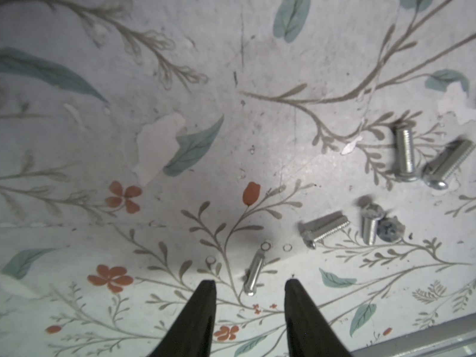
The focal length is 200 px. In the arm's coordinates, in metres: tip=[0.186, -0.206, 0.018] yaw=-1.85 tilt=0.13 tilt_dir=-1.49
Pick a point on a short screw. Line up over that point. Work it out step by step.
Short screw: pixel (437, 177)
Going straight down, the gripper lands at: (253, 268)
Gap right in the image ≈ 0.086 m
Gap up in the image ≈ 0.047 m
Image right, in the arm's axes = (cos(yaw), sin(yaw)) = (cos(-1.85), sin(-1.85)) = (-0.276, -0.961)
Image up, in the arm's axes = (-sin(yaw), cos(yaw)) = (0.961, -0.276)
Move = gap right * image right + gap up * image up = 0.086 * (-0.276, -0.961) + 0.047 * (0.961, -0.276) = (0.021, -0.096) m
Target = tip + move = (0.186, -0.206) + (0.021, -0.096) = (0.207, -0.302) m
Distance to move = sqrt(0.021^2 + (-0.096)^2) = 0.098 m
Already lined up (within 0.02 m)? 0.098 >= 0.02, so no
